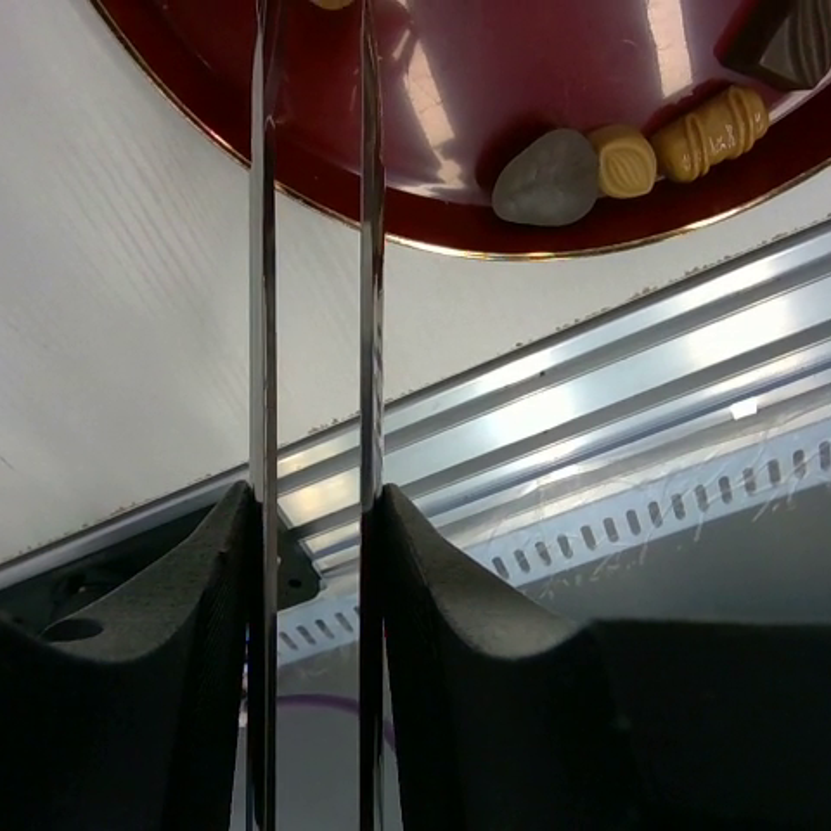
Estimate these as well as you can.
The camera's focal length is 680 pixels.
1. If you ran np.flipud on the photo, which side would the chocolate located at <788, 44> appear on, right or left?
right
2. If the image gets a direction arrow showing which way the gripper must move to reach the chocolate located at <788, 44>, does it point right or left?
right
